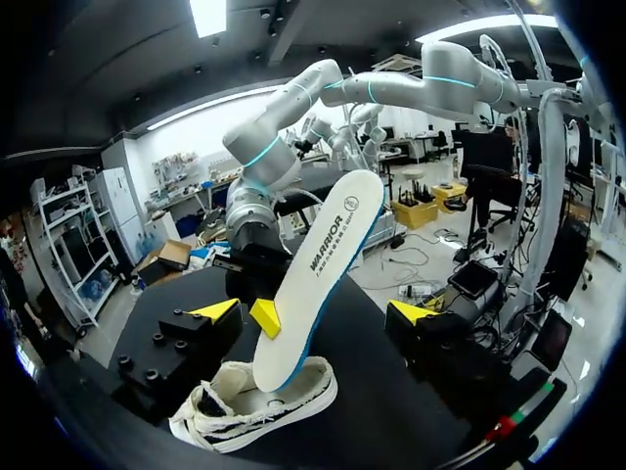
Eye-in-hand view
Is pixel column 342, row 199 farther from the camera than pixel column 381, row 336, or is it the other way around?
Looks like pixel column 381, row 336.

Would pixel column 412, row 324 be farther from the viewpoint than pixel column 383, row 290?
no

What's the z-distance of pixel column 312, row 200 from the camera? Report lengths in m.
I'd estimate 1.282m.

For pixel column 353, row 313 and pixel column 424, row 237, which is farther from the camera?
That's pixel column 424, row 237.

